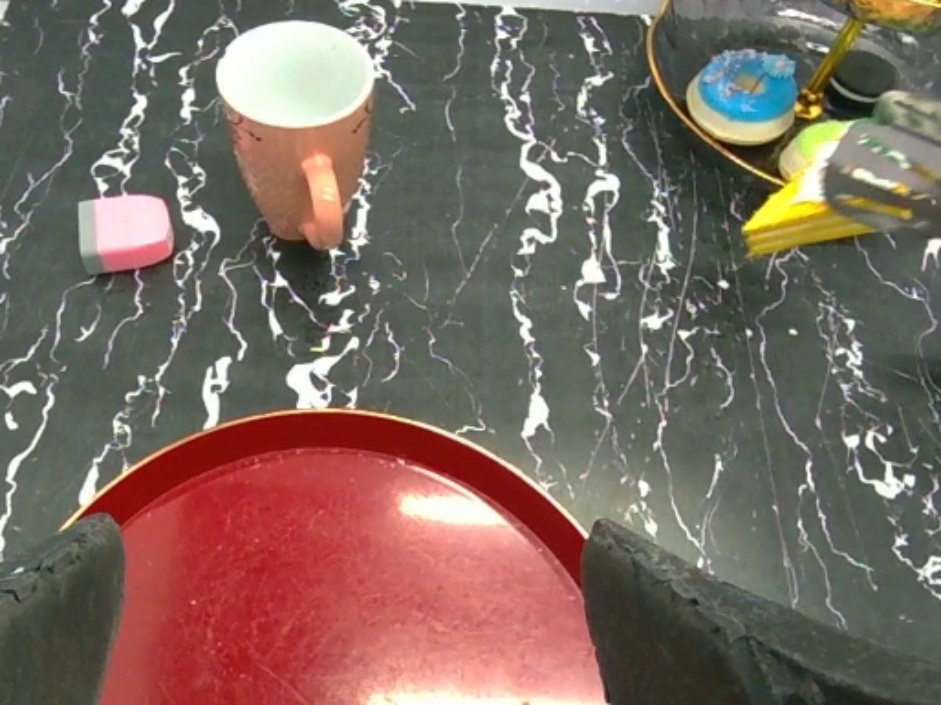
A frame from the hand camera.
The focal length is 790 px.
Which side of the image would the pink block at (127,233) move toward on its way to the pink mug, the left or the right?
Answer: right
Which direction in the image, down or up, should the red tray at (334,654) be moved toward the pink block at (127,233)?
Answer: up
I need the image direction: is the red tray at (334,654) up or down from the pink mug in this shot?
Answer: down
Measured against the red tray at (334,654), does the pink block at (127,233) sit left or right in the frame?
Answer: left
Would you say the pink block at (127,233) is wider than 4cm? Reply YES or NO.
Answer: YES
